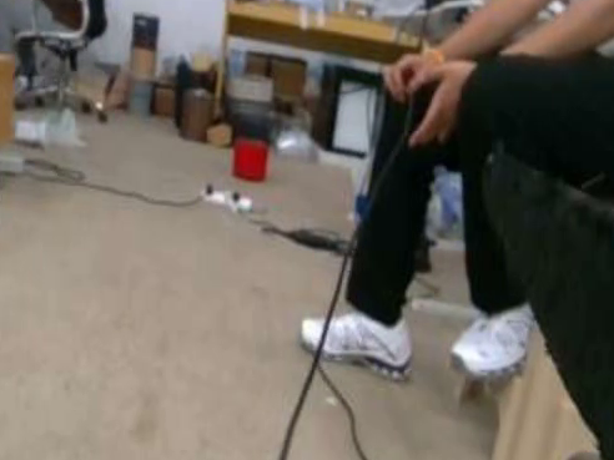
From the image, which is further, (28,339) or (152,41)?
(152,41)

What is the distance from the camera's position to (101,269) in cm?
172.0

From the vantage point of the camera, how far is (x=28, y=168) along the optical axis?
2495mm

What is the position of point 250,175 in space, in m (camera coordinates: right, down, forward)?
(-0.309, -0.219, 3.202)

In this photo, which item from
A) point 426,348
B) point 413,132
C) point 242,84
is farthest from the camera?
point 242,84

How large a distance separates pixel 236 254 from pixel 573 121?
1.180m

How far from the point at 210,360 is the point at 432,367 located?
1.992ft

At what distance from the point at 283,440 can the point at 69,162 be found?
6.418ft

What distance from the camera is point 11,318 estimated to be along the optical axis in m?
1.345

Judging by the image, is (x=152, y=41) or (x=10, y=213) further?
(x=152, y=41)

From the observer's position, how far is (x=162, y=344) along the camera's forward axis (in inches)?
56.07

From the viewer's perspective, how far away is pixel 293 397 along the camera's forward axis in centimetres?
137.1

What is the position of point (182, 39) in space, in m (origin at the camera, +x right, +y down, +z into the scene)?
(-1.000, -1.153, 4.732)

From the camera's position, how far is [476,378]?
1295 mm

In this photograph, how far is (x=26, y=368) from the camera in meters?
1.192

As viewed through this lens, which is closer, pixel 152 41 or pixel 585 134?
pixel 585 134

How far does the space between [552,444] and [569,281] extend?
4.008 feet

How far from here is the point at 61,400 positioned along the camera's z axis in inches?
44.29

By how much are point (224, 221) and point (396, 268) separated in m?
1.079

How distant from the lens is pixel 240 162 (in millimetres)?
3192

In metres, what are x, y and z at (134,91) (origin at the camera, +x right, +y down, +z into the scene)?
(-1.320, -0.794, 4.454)

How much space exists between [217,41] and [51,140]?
81.26 inches

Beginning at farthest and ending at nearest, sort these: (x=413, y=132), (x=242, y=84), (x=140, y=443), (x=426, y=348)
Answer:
1. (x=242, y=84)
2. (x=426, y=348)
3. (x=413, y=132)
4. (x=140, y=443)
